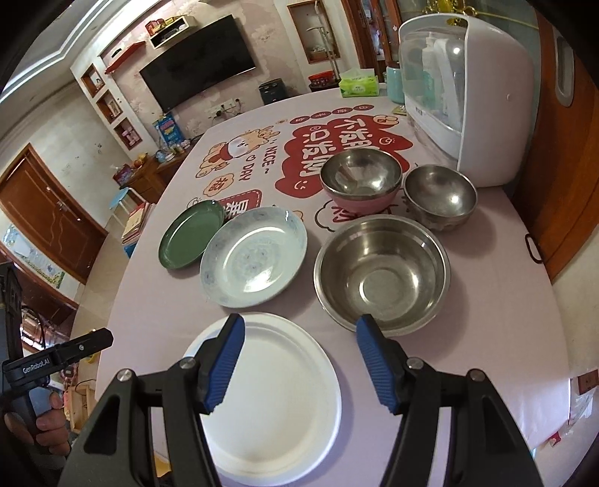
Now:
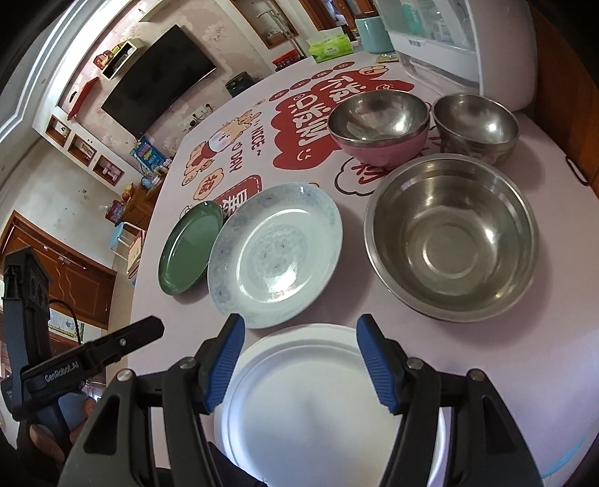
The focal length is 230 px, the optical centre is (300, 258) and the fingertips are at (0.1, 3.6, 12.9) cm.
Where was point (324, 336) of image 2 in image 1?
[273, 324]
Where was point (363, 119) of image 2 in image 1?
[350, 171]
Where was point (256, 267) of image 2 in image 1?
[239, 264]
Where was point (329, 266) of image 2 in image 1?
[289, 277]
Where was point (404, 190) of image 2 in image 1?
[352, 239]
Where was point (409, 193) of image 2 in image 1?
[357, 241]
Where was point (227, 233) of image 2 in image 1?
[223, 232]
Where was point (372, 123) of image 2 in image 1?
[356, 175]
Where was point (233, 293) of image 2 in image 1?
[217, 278]
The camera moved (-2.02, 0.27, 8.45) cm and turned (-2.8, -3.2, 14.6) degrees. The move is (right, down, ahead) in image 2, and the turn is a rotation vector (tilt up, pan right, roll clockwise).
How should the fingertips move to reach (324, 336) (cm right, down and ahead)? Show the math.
Match in image 1: (273, 324)
Lens distortion: too large to triangulate
Estimated depth ≈ 18.9 cm
Right of the camera ≈ 2.0 cm
Down from the camera ≈ 6.7 cm
Offset = (right, down, depth) - fingertips = (2.0, 6.7, 18.9) - (0.1, 3.6, 12.9) = (1.9, 3.1, 6.0) cm
Between the fingers? no
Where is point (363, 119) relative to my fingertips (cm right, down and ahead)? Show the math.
Match in image 1: (350, 171)
Lens distortion: too large to triangulate
Estimated depth ≈ 24.1 cm
Right of the camera ≈ 7.8 cm
Down from the camera ≈ -17.4 cm
Offset = (right, down, depth) - fingertips = (7.8, -17.4, 24.1) - (0.1, 3.6, 12.9) = (7.7, -21.0, 11.2) cm
Between the fingers? no
